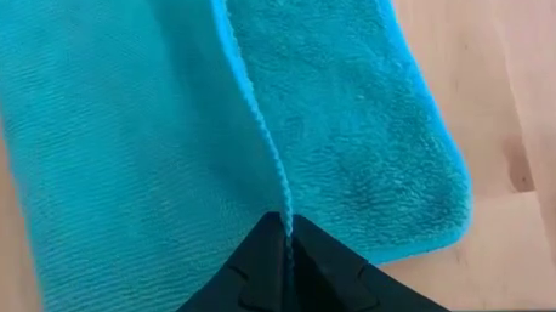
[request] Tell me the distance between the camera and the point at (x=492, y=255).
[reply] Approximately 16.1 cm
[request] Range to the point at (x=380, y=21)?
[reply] Approximately 16.4 cm
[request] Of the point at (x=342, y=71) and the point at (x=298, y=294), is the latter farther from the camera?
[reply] No
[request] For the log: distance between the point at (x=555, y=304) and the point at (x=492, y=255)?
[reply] Approximately 3.0 cm
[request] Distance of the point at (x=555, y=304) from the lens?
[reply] Approximately 15.9 cm
